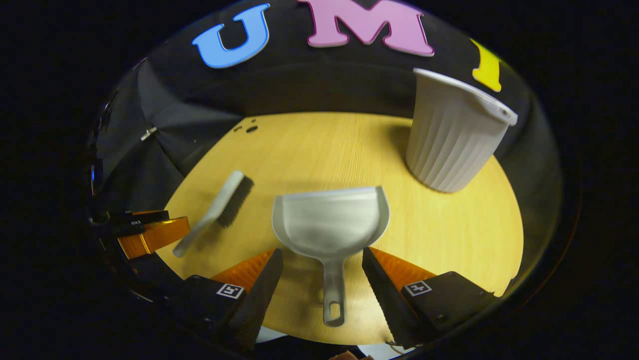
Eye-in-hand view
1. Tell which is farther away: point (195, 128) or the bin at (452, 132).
Point (195, 128).
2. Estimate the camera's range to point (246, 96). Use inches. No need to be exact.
Roughly 19in.
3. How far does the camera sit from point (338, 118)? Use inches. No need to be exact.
Roughly 19in.
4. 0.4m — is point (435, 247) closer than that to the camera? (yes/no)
Yes.
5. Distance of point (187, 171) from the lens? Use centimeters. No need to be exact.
Roughly 66cm.
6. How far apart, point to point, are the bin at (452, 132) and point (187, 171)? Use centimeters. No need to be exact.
Roughly 105cm.
